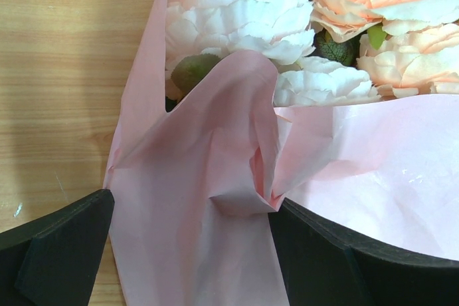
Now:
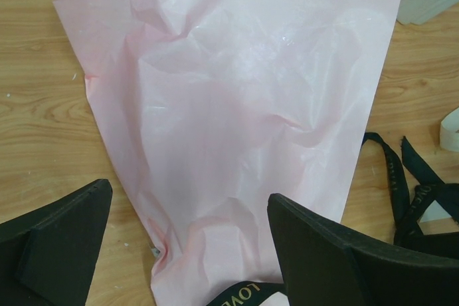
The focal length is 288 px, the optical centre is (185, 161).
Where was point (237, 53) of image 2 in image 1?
hidden
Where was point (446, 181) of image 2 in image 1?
out of view
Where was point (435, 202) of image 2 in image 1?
out of view
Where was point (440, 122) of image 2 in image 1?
out of view
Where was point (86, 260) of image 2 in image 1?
on the gripper
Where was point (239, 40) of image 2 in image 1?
hidden
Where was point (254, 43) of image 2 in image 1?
hidden
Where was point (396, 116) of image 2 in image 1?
out of view
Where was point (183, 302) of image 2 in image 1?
out of view
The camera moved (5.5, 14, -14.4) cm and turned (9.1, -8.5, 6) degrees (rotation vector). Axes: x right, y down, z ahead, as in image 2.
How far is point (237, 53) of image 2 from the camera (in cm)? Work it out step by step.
Match in image 1: hidden, so can't triangulate
Estimated depth ≈ 23.0 cm
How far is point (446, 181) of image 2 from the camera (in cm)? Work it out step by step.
Match in image 1: out of view, so can't triangulate
Estimated depth ≈ 34.2 cm
